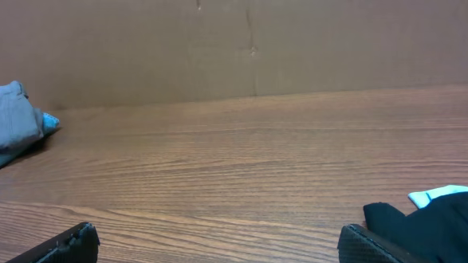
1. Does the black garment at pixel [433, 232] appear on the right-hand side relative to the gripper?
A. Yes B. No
A. Yes
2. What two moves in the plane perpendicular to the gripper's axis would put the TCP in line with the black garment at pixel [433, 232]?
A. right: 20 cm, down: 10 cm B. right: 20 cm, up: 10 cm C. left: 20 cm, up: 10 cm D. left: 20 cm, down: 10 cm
A. right: 20 cm, down: 10 cm
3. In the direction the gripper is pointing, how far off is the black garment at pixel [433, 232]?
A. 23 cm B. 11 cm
B. 11 cm
